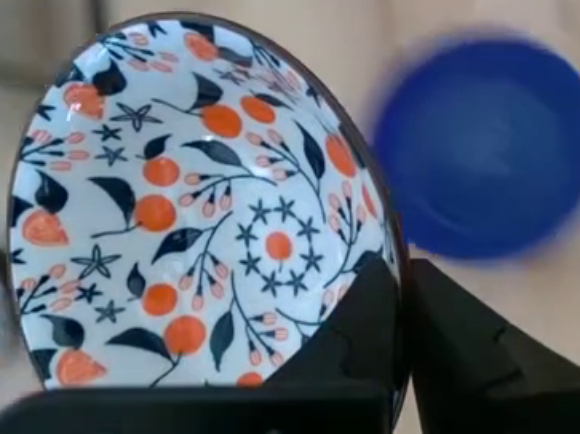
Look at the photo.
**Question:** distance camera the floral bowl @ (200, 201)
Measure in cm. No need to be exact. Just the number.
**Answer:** 16

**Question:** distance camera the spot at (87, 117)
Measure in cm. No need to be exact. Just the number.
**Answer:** 15

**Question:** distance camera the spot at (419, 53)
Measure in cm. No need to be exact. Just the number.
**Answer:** 31

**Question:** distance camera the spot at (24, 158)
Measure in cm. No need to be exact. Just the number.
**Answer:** 16

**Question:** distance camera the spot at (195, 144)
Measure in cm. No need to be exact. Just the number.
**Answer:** 16

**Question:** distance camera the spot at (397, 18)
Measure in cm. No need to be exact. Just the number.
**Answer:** 31

